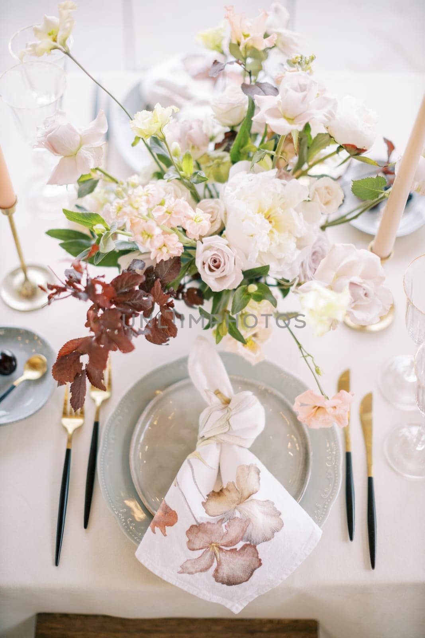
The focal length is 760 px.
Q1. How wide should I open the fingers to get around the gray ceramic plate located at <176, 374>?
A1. Roughly 26.8 centimetres

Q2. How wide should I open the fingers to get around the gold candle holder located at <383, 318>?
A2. Roughly 6.1 centimetres

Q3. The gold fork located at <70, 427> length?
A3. Roughly 20.6 centimetres

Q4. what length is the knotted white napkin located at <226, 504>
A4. Roughly 27.9 centimetres

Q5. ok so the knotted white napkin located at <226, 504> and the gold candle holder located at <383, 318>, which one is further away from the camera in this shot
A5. The gold candle holder

